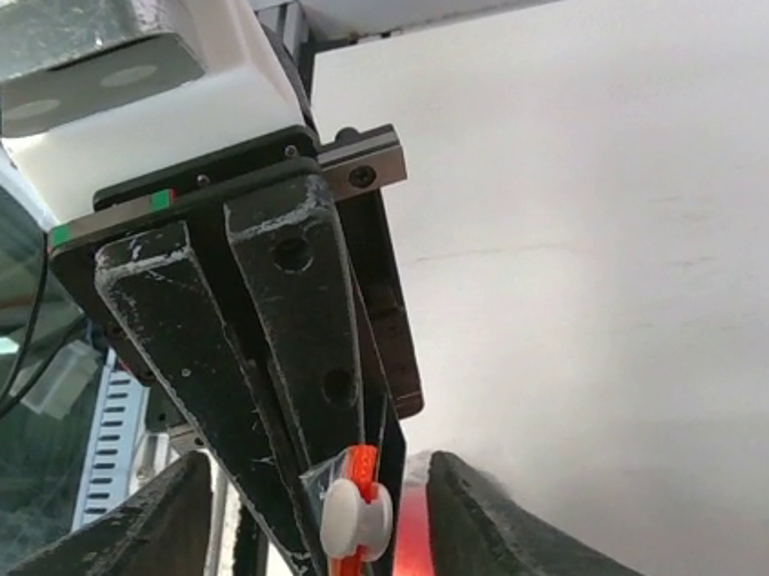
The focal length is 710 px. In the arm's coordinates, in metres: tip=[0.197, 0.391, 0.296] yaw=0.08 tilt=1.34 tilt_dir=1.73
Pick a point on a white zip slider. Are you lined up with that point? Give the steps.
White zip slider: at (353, 522)
Spot straight below the gripper: (334, 478)
Error right in the picture ≈ 0.006 m
Error up in the picture ≈ -0.012 m
Picture right, in the arm's axes = (cos(yaw), sin(yaw)) = (cos(0.08), sin(0.08)) = (0.997, 0.080)
Picture up, in the arm's axes = (-sin(yaw), cos(yaw)) = (-0.080, 0.997)
Move = error right * picture right + error up * picture up = 0.006 * (0.997, 0.080) + (-0.012) * (-0.080, 0.997) = (0.007, -0.011) m
Goal = tip + move = (0.197, 0.391) + (0.007, -0.011) = (0.204, 0.380) m
Length of the move = sqrt(0.007^2 + (-0.011)^2) = 0.013 m
Lined up (within 0.02 m)? 0.013 < 0.02, so yes
